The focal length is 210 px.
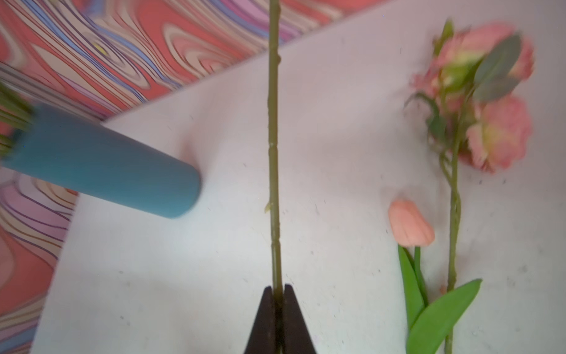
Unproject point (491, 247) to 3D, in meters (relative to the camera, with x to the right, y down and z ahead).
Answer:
(0.200, 0.064, 0.204)

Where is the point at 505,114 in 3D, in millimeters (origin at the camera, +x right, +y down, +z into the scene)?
(204, -53, 196)

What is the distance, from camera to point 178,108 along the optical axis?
49.9 cm

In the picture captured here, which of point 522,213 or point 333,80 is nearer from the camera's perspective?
point 522,213

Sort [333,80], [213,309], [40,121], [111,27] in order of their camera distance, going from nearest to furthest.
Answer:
[40,121] → [213,309] → [333,80] → [111,27]

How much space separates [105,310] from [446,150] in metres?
0.62

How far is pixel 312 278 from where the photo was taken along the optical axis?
26.1 centimetres

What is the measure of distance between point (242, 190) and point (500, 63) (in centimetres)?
32.8

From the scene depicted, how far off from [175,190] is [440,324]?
36.4cm

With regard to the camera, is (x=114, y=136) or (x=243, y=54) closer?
(x=114, y=136)

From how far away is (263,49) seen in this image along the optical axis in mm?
452

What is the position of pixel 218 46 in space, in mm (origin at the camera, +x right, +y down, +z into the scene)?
(-142, -264, 450)

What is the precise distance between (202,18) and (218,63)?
0.09 meters

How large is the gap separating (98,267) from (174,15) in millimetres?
518

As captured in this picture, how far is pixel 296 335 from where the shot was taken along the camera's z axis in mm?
65

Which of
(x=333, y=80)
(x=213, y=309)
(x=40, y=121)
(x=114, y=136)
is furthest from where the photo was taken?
(x=333, y=80)

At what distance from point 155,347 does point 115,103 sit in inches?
24.26

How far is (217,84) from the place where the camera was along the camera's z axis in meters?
0.47

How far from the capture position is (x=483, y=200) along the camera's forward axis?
217mm

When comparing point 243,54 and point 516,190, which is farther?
point 243,54

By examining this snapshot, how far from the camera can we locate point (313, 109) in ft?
1.11

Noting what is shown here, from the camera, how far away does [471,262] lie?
0.21m

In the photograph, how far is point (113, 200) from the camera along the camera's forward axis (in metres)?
0.29
